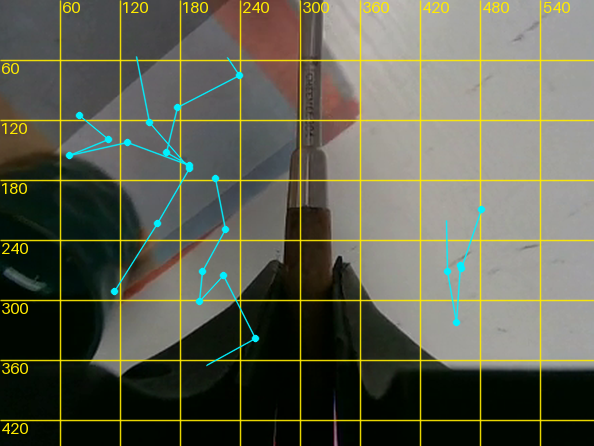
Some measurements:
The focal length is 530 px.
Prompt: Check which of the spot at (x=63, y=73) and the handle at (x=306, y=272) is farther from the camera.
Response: the spot at (x=63, y=73)

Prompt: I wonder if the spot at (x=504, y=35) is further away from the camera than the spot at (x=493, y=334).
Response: no

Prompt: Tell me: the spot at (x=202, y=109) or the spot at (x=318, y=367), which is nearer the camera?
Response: the spot at (x=318, y=367)

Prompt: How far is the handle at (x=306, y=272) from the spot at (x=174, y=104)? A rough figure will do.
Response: 7 inches

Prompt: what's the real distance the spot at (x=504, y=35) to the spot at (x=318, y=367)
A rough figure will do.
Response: 9 inches

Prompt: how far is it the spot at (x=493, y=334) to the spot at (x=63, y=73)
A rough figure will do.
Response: 11 inches

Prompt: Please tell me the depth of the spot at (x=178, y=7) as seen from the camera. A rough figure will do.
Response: 10 inches

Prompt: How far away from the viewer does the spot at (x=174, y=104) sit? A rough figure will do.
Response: 10 inches

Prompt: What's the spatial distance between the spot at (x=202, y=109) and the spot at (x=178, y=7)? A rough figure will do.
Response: 2 inches

